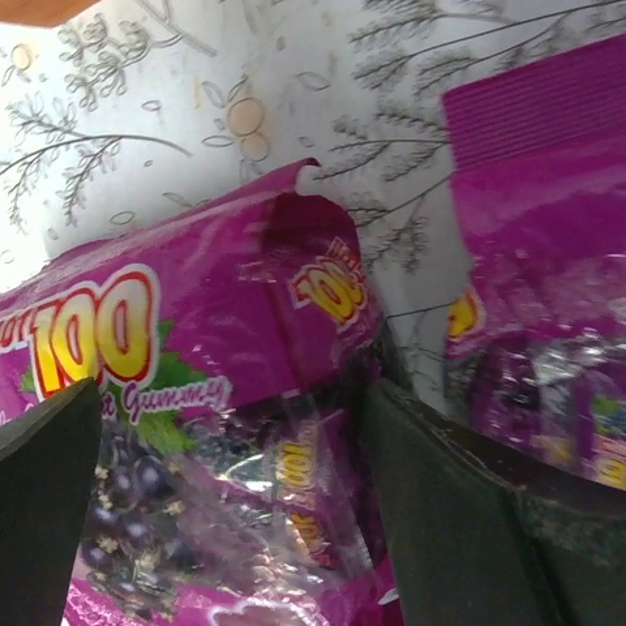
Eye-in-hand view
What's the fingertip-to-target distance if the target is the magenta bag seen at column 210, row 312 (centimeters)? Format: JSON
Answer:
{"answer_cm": 3}
